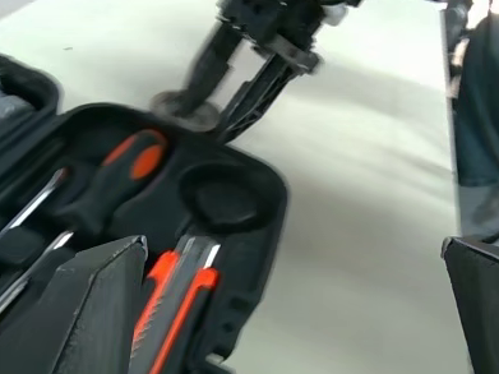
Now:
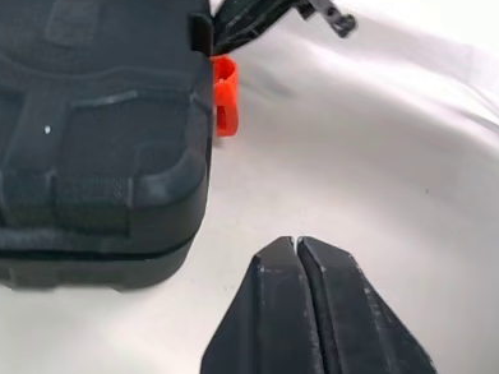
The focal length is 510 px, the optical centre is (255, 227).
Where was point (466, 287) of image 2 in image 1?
out of view
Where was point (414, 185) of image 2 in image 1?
[349, 292]
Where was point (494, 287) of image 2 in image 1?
out of view
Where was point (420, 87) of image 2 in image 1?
[349, 163]
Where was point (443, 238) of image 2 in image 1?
[385, 356]
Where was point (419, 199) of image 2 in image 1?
[355, 310]
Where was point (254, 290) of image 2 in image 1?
on the gripper
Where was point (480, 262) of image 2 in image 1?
out of view
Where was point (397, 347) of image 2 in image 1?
on the gripper
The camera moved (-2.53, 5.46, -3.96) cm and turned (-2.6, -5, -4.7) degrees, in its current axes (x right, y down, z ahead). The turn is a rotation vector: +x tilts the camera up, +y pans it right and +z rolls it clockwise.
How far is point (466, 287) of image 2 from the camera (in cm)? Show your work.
In image 1: out of view, so can't triangulate
Depth ≈ 28.1 cm
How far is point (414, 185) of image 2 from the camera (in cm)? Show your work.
In image 1: (349, 292)
Lens distortion: small
Corrected for the turn = (349, 292) rotated by (2.6, 5, 4.7) degrees = (390, 279)
Shift in y = 279 − 185 = 94 px
Pixels from centre = 279 − 227 = 52 px
Depth = (focal length × move down − pixels from centre × move ahead) / shift = (510 × 5.46 − 52 × (-3.96)) / 94 = (2784.6 − (-205.92)) / 94 = 2990.52 / 94 = 31.8 cm
